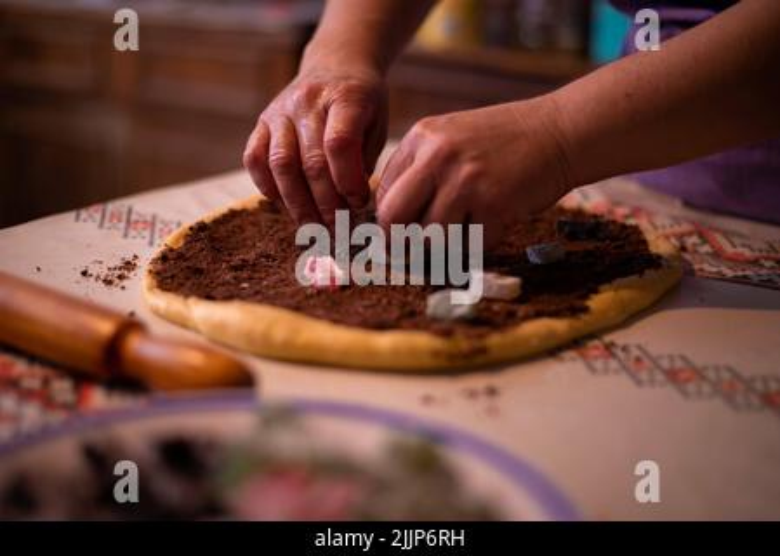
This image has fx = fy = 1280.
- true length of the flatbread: 35 centimetres.
